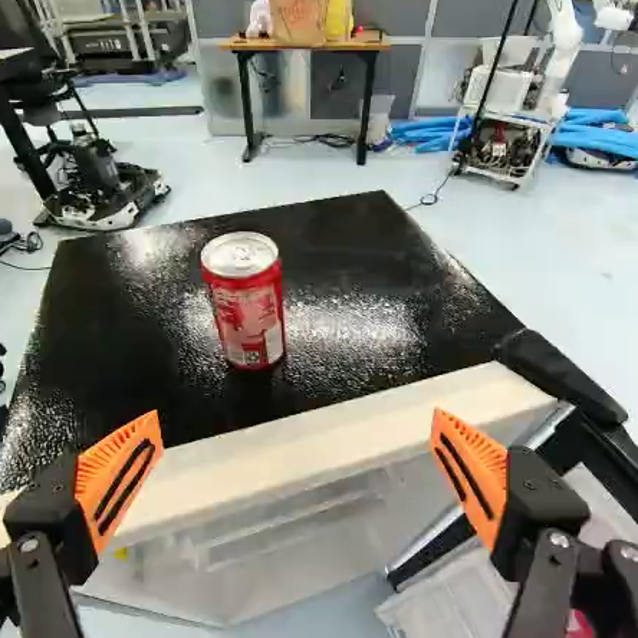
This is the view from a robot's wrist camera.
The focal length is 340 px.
I'm curious how wide the red can at pixel (246, 305) is. I need it in inches. Round it. Use a full sentence.
Answer:
The real-world width of the red can at pixel (246, 305) is close to 2 in.
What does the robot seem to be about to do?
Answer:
Pick up a drink can
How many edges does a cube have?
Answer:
Twelve
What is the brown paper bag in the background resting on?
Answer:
A wooden-topped desk with black legs
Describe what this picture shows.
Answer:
A gripper with two orange fingers faces a red drink can standing on a shiny black surface, in a room with a pale floor and various equipment in the background.
